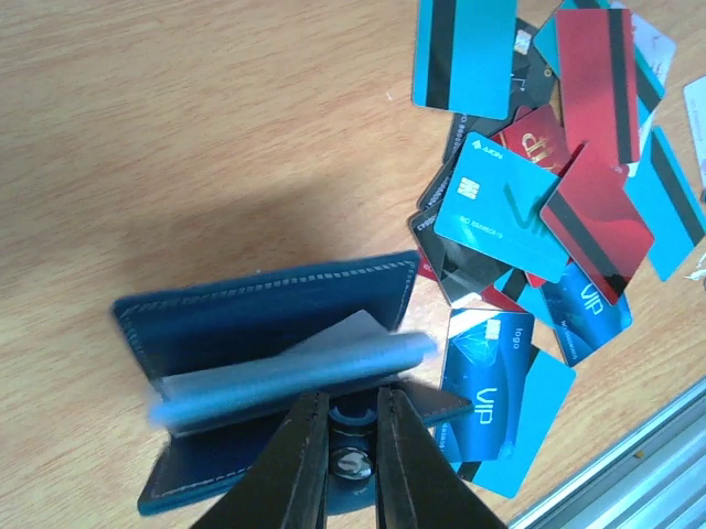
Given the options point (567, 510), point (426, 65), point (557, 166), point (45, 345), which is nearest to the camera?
point (45, 345)

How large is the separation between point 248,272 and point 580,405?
0.217 metres

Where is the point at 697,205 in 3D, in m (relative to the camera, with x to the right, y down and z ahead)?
(0.226, -0.036, 0.278)

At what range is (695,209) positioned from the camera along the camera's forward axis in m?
0.278

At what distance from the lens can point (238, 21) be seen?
0.580ft

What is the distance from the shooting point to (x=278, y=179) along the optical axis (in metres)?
0.189

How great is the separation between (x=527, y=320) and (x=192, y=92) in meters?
0.204

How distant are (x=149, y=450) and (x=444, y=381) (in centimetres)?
14.4

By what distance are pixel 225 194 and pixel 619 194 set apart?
0.726ft

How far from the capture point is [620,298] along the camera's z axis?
0.857 feet

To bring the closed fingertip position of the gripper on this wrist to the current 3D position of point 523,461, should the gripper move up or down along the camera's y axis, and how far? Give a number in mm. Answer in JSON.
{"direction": "down", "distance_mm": 84}

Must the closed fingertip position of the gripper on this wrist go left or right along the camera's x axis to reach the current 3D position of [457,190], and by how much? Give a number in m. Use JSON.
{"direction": "right", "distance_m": 0.053}

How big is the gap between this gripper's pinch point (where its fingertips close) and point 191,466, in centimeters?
5.9

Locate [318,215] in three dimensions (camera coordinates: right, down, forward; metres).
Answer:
(-0.014, -0.021, 0.197)

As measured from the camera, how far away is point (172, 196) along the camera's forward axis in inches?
6.91

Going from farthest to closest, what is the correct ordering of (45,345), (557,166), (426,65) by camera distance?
(557,166) → (426,65) → (45,345)

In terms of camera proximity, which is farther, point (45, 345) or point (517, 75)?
point (517, 75)

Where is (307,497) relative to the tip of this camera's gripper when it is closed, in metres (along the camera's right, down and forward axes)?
(-0.007, 0.000, -0.033)

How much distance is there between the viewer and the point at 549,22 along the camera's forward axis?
0.225 metres

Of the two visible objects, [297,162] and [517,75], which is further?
[517,75]

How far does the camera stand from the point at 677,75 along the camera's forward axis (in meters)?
0.260

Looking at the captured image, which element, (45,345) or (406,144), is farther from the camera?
(406,144)

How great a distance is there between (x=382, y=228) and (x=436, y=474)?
154 millimetres

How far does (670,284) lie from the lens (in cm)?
27.9

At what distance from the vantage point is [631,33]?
0.795 feet

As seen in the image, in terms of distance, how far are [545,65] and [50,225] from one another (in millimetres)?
244

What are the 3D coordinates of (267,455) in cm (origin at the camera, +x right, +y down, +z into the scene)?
(-1.2, 3.0, 6.5)
